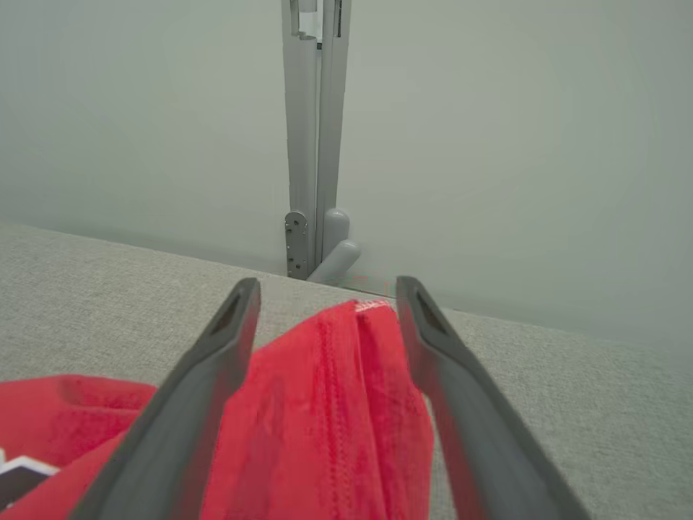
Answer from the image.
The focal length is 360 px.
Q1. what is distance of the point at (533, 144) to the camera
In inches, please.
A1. 17.0 inches.

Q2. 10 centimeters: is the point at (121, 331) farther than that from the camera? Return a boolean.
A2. True

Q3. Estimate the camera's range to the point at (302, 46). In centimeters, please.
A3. 40.0 centimeters.

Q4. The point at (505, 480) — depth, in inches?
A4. 2.3 inches.

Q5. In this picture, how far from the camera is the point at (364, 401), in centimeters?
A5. 15.4 centimeters.

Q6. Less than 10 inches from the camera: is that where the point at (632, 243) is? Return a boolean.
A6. False

